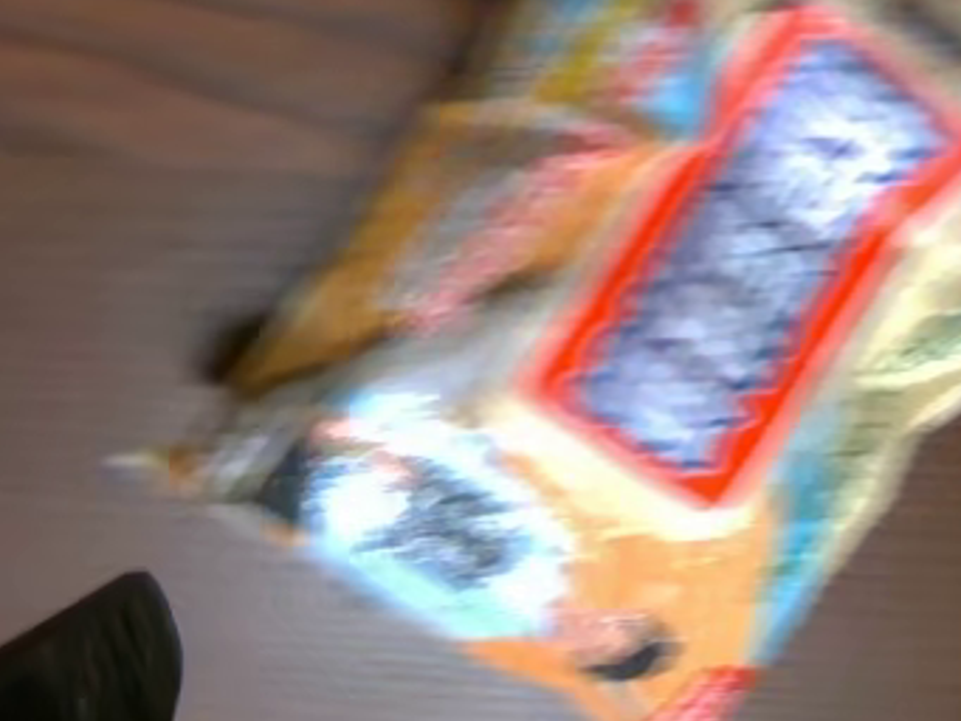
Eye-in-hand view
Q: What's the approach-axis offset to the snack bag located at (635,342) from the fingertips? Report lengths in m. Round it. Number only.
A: 0.06
